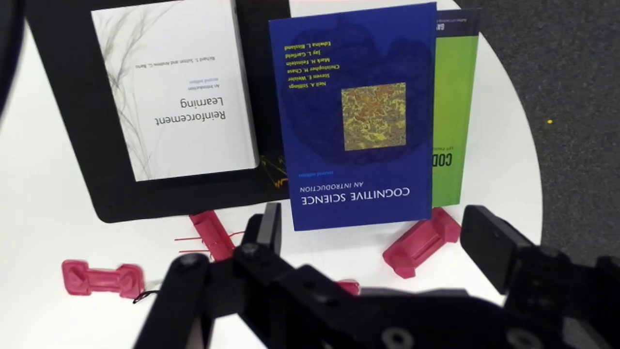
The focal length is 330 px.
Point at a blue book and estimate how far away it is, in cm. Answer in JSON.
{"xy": [358, 116], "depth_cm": 39.9}
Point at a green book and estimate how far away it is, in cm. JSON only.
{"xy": [453, 106], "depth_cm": 43.2}
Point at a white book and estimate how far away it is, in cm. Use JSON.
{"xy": [179, 92], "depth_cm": 46.9}
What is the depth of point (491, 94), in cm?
51.2
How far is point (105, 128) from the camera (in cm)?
52.3
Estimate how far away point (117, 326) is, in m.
0.64
